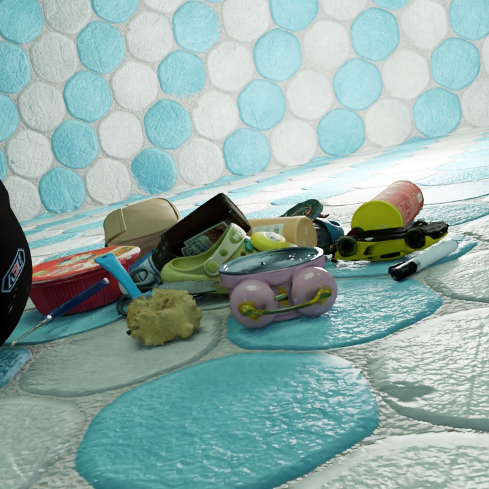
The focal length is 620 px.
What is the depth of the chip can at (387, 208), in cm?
94.3
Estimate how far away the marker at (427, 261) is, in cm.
73.9
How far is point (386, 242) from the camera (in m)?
0.791
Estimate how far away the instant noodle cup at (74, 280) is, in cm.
92.2
